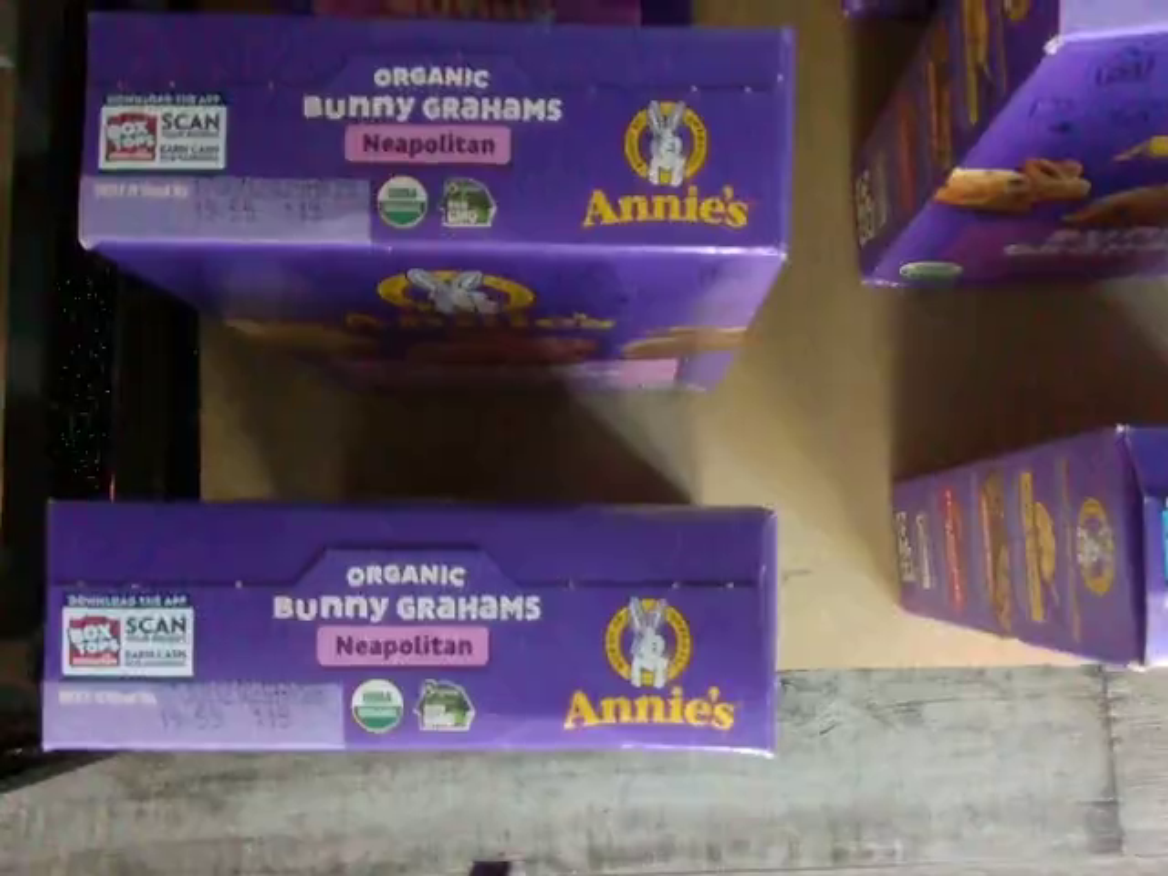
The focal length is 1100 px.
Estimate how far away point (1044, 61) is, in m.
0.220
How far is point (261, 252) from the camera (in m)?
0.216
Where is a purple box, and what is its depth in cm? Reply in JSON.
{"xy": [241, 628], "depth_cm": 20.4}
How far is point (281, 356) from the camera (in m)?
0.413
